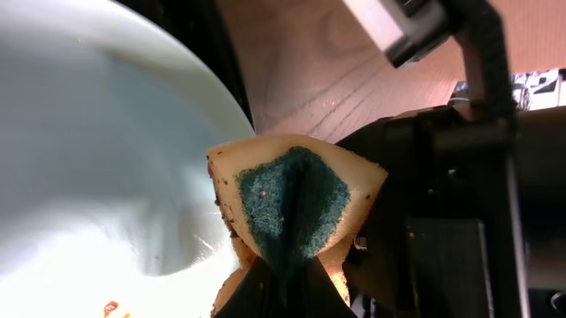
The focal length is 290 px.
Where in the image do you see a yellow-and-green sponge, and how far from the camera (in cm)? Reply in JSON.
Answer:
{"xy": [292, 200], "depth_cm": 8.0}

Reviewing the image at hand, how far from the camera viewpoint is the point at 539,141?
0.076 m

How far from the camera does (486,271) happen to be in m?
0.068

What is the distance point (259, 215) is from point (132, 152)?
0.246ft

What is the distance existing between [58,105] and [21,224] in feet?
0.138

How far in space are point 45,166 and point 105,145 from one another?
2.0 cm

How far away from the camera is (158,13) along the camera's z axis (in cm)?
13.1

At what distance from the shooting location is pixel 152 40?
0.116m

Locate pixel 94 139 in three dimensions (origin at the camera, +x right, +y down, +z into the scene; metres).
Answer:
(-0.074, -0.008, 0.110)

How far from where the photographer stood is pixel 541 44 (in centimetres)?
53.1

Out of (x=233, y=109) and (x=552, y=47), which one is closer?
(x=233, y=109)

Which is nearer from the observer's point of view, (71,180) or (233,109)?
(71,180)

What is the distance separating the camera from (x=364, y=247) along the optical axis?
101 mm

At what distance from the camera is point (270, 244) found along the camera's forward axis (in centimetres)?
7.6

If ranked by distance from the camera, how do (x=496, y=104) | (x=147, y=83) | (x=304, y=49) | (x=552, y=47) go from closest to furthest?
(x=496, y=104)
(x=147, y=83)
(x=304, y=49)
(x=552, y=47)

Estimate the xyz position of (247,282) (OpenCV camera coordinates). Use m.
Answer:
(-0.009, 0.029, 0.069)

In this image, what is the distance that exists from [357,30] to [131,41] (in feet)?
0.723

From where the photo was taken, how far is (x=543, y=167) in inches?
2.91
